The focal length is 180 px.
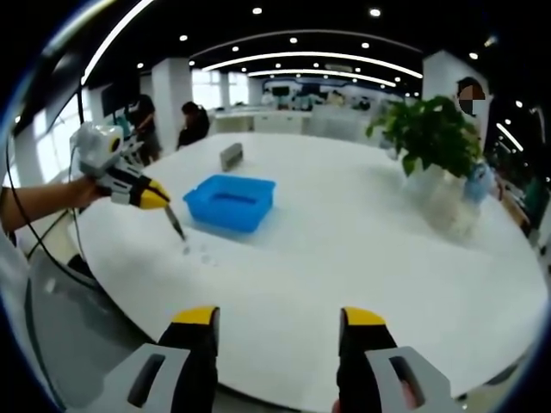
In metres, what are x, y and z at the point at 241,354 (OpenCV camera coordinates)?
(-0.042, 0.159, 0.166)

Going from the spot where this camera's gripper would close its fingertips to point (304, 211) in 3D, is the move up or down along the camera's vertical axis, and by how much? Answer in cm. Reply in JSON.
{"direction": "up", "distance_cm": 7.8}

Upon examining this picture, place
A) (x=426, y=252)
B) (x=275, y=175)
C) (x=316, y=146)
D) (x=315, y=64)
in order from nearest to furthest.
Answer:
1. (x=426, y=252)
2. (x=275, y=175)
3. (x=316, y=146)
4. (x=315, y=64)

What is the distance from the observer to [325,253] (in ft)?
0.969

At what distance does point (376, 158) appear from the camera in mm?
728

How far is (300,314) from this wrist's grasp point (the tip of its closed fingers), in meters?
0.108

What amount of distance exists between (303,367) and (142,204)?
312 millimetres

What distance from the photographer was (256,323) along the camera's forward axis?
0.661 feet

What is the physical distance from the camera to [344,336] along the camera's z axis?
0.078 m

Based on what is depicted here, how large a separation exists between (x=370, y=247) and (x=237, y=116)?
10.886 feet

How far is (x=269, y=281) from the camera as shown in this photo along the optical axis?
253mm

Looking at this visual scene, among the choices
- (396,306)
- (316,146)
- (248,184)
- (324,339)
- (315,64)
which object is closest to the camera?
(324,339)

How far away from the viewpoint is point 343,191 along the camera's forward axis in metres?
0.467

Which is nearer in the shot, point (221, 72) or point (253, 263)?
point (253, 263)

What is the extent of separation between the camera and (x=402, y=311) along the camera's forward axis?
19.3 cm

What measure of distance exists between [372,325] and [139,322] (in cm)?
29.0

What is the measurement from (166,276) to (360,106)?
5645mm

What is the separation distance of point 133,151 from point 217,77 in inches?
155.57

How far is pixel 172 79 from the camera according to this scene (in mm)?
2415

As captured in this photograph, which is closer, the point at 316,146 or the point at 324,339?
the point at 324,339

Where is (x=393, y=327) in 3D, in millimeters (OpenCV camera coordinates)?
(156, 147, 177)

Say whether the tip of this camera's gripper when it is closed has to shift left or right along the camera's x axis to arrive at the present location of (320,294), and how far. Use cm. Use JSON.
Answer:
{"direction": "right", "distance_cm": 5.6}

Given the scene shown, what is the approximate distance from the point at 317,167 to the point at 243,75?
230.29 inches

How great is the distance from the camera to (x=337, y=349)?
0.167 metres

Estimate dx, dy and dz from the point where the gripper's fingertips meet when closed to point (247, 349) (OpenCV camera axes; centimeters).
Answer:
(-4.0, 9.3, 4.7)

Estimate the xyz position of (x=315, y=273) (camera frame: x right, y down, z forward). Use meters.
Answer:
(0.057, 0.083, 0.264)

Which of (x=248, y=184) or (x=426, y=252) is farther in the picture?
(x=248, y=184)
